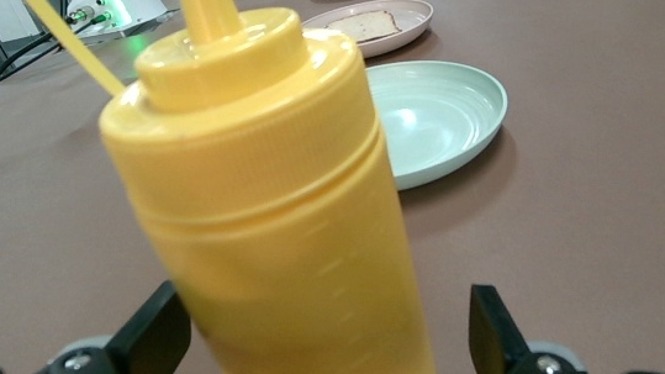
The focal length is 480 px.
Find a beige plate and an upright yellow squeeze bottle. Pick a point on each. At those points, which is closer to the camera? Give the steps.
Beige plate: at (406, 27), depth ≈ 62.3 cm
Upright yellow squeeze bottle: at (276, 220), depth ≈ 9.2 cm
Compare the depths: 9.2 < 62.3
Answer: upright yellow squeeze bottle
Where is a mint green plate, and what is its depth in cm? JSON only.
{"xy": [443, 114], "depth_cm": 40.4}
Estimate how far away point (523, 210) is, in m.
0.291
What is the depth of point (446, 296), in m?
0.244
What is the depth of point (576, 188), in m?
0.298
